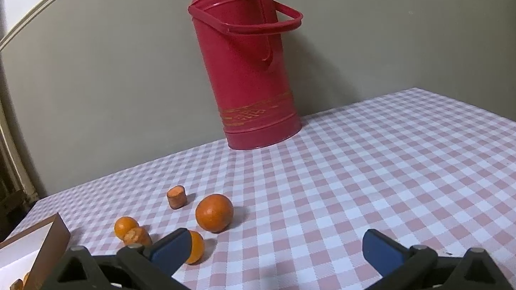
Which image half, right or left, should the arm drop a lid in so it is on the other side from the part of the pink-and-white checked cloth seen at <415, 165>? Answer in JSON. -> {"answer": "left"}
With sorted(objs, key=lambda o: o.x), would the pink-and-white checked cloth seen at <415, 165> appear before or after a detection at the image's centre column? Answer in JSON. -> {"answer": "after"}
